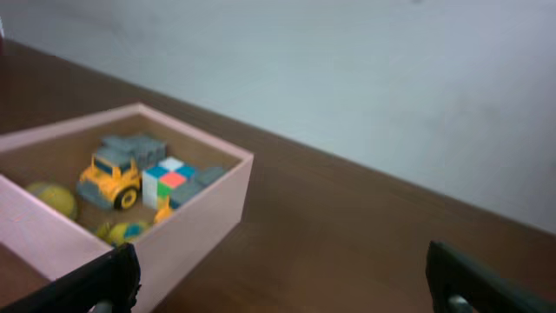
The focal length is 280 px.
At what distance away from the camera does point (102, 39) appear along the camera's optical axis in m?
0.720

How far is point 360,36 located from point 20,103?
654 millimetres

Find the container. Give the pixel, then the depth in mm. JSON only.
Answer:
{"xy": [200, 221], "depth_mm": 274}

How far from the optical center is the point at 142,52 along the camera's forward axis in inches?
27.41

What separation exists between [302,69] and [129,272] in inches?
21.90

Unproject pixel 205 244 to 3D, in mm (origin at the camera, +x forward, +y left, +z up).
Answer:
(309, 77, -98)

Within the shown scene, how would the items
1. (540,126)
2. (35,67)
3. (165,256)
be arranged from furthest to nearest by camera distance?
1. (35,67)
2. (540,126)
3. (165,256)

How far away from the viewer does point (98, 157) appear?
0.327 metres

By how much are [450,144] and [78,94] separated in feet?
2.598

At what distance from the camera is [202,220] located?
27.7 cm

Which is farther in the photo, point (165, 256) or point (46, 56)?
point (46, 56)

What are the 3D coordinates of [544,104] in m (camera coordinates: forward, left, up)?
(0.483, -0.464, 0.087)

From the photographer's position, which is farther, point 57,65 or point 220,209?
point 57,65

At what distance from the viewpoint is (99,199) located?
326mm

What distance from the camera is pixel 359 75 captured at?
1.836 ft

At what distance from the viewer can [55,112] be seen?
1.719 feet

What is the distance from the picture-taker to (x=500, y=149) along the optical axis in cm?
53.0

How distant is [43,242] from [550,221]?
31.56 inches
